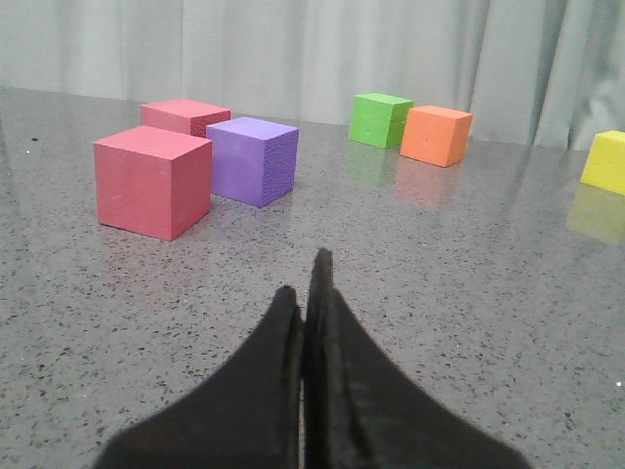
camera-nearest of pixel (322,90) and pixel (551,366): pixel (551,366)
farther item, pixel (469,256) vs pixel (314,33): pixel (314,33)
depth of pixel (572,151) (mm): 740
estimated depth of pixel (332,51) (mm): 718
